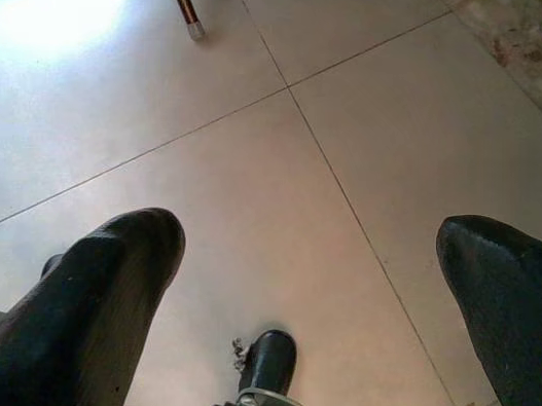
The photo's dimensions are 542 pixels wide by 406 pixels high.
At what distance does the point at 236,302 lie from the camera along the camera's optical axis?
2.125 ft

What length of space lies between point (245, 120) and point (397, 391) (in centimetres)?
48.1

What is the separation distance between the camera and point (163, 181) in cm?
68.5

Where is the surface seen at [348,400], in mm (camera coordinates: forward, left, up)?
(624, -114, -292)

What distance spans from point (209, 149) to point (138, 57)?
0.216 meters

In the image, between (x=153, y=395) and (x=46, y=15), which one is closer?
(x=153, y=395)

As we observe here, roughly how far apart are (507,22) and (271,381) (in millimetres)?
713

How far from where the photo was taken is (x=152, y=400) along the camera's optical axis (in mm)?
631

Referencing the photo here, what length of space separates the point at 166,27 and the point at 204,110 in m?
0.175

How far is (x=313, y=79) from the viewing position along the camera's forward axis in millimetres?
700

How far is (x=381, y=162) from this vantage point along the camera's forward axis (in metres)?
0.673

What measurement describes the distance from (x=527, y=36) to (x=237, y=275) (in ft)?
2.122

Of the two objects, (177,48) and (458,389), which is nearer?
(458,389)

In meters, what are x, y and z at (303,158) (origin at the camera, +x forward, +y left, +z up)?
(0.679, -0.054, 0.073)

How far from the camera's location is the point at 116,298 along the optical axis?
0.069 m

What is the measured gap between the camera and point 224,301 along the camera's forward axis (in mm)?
648

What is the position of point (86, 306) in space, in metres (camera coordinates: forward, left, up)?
(0.062, 0.027, -0.015)

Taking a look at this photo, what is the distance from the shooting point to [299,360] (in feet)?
2.077

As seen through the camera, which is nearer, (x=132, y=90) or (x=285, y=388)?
(x=285, y=388)

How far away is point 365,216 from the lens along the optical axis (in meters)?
0.661

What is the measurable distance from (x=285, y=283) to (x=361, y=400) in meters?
0.203
